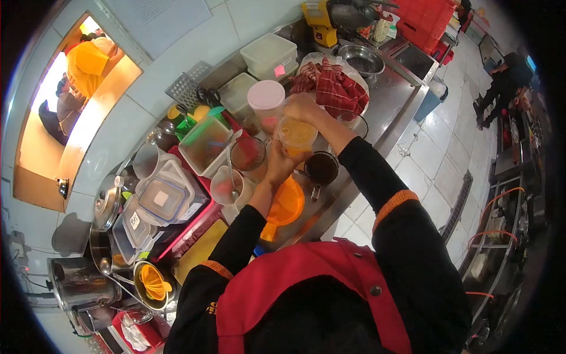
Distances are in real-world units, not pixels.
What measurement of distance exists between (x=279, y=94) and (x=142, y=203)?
47.9 cm

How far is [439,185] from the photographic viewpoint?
123.0 centimetres

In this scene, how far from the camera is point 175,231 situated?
522 millimetres

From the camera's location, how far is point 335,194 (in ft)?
1.774

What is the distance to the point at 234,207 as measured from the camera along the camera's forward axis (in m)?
0.444

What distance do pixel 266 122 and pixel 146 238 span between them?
19.07 inches

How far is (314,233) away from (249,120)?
415mm

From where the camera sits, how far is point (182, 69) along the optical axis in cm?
45.8

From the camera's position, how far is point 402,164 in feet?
4.383

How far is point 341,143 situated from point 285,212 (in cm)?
26.8

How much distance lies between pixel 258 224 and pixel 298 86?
0.419 metres

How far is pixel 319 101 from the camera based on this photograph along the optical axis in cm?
48.3

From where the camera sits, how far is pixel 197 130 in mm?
475

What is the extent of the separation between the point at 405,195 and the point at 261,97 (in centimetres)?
39.5

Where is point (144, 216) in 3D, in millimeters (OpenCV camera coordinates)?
(-345, 98, 364)

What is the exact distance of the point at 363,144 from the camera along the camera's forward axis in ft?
1.010

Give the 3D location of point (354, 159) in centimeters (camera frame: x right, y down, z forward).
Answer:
(13.9, -3.3, 31.4)

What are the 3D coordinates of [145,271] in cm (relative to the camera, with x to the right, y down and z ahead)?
(-49.4, 34.4, 46.6)
